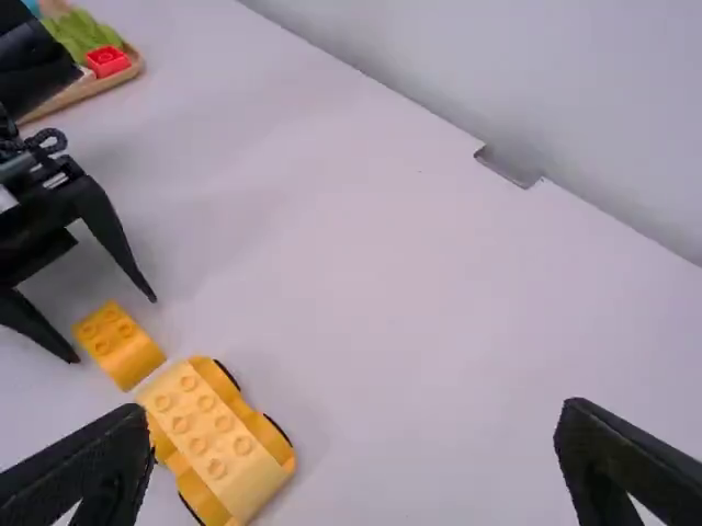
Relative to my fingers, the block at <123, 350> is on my left.
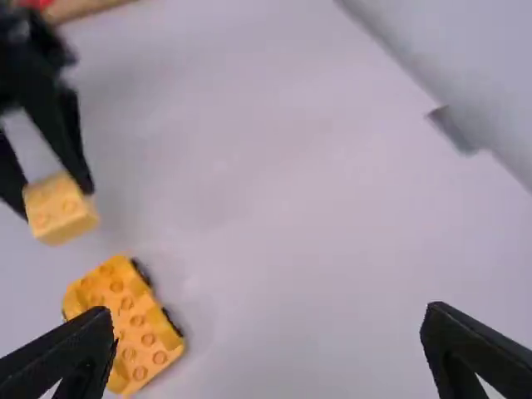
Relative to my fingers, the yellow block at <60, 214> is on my left.
